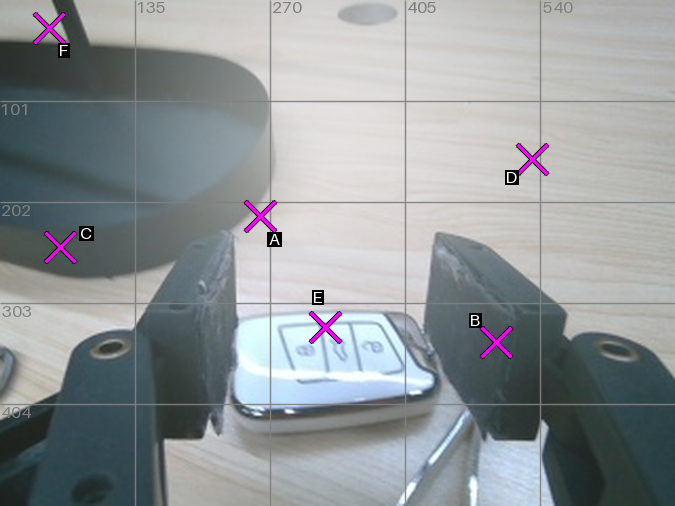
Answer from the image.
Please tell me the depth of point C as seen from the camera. 17.6 cm
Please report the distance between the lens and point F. 38.8 cm
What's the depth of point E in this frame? 15.6 cm
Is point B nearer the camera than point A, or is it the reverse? Point B
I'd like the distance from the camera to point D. 24.6 cm
